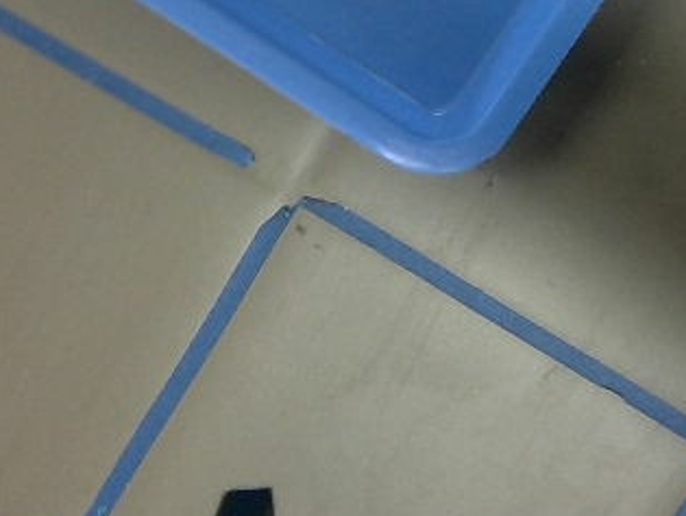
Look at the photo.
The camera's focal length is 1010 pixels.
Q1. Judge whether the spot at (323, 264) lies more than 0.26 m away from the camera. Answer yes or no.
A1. Yes.

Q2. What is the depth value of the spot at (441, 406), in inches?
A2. The camera is 19.1 in from the spot at (441, 406).

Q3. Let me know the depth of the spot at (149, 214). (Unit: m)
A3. Roughly 0.473 m from the viewpoint.

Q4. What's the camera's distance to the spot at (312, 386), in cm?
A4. It's roughly 48.8 cm from the lens.

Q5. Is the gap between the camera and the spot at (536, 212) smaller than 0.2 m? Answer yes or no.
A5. No.

